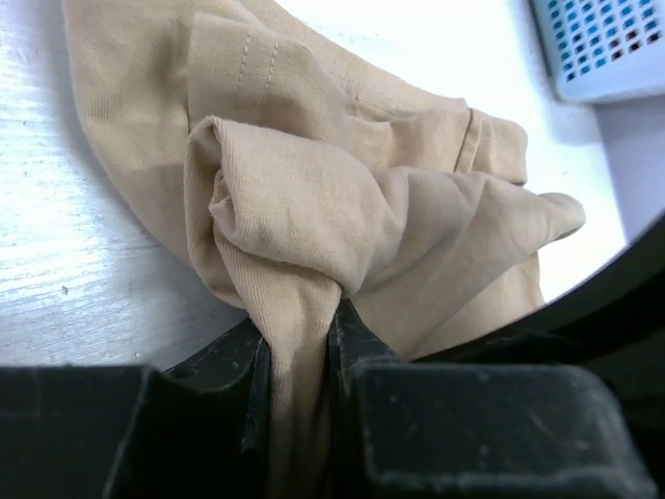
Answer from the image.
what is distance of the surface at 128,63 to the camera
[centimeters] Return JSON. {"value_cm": 11.5}
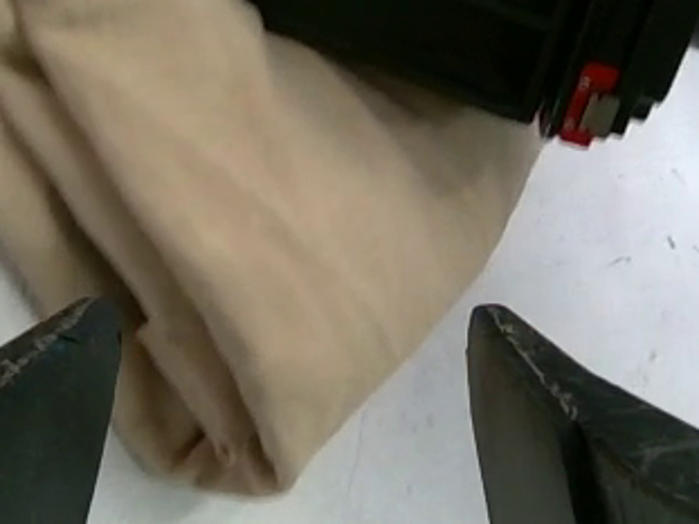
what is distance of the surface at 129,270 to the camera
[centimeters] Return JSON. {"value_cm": 17.5}
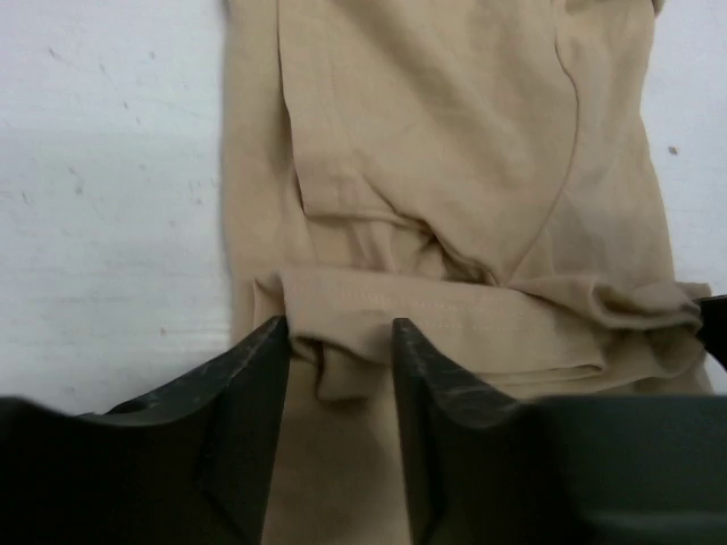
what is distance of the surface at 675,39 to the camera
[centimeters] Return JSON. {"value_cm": 28.6}
